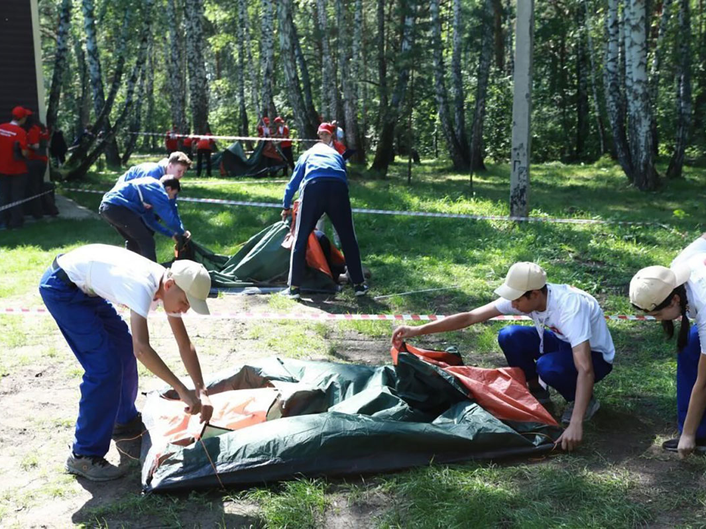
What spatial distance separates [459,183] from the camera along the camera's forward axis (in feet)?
51.0

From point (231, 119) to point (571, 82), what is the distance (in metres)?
19.2

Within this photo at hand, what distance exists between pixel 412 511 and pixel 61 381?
3.00m

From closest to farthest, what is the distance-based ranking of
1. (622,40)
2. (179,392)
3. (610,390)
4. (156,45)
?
(179,392)
(610,390)
(622,40)
(156,45)

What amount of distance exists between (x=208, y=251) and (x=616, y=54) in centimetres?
1075

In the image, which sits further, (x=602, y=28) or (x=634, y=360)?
(x=602, y=28)

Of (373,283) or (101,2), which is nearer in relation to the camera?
(373,283)

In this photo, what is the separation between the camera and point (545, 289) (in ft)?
13.4

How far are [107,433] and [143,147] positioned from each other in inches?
1322

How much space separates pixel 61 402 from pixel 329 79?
17.3 metres

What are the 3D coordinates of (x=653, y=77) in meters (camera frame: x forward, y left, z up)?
(20.26, -8.16, 5.09)

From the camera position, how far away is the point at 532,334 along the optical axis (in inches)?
179

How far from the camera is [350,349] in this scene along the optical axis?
5.87m

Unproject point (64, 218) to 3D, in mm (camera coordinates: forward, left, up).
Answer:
(12109, 4650, 738)

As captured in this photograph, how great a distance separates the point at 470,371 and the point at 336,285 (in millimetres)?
3452

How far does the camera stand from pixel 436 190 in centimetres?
1395

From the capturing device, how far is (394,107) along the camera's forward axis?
15.4 m

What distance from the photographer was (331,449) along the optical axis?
3639mm

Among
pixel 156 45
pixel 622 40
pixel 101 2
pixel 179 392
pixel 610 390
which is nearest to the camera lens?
pixel 179 392

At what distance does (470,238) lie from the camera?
9.48 m

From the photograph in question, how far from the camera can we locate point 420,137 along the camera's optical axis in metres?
28.1

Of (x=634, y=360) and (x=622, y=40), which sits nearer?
(x=634, y=360)

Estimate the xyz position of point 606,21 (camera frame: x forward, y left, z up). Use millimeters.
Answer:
(18926, -6414, 6162)
